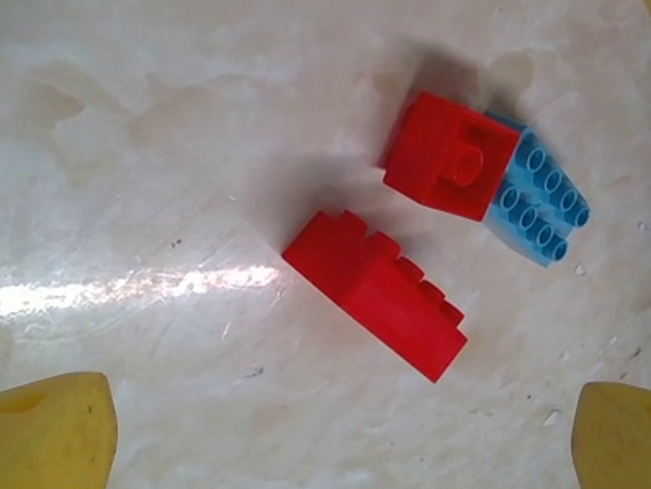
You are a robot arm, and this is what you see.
Query: 5 centimetres of clearance, enough for the long red lego @ (377, 293)? Answer yes or no.
Result: yes
Query: Work out whether the blue lego @ (540, 200) or the long red lego @ (377, 293) is the more distant one. Use a full sentence.
Result: Of the pair the blue lego @ (540, 200) and the long red lego @ (377, 293), the one farther out is the blue lego.
Query: what depth is the small red lego @ (450, 154) at
(in centimeters) A rough figure will do. Use a full sentence.
Result: The depth of the small red lego @ (450, 154) is 19 centimetres.
